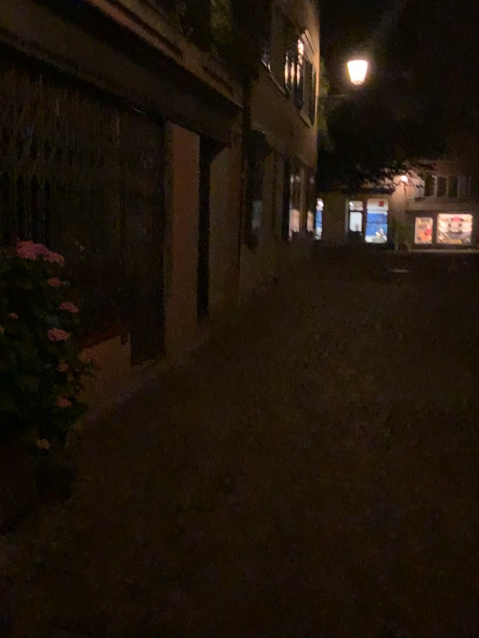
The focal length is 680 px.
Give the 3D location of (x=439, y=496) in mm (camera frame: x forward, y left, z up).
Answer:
(3511, -1021, -905)

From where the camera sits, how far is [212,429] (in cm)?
451

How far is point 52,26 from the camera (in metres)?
3.92

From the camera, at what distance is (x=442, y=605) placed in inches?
102

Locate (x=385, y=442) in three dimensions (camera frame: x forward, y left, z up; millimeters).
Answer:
(4301, -913, -771)

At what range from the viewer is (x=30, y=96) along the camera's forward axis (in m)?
3.94

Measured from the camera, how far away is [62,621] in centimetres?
250

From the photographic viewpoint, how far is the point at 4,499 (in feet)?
10.1

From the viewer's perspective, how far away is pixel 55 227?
4.29m

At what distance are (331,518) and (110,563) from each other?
3.52 ft

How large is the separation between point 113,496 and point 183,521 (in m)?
0.43

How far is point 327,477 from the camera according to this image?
380cm

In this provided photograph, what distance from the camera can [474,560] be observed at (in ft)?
9.46

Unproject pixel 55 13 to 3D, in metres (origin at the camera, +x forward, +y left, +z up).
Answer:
(3.94, 1.07, 1.79)

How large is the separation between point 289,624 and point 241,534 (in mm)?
690
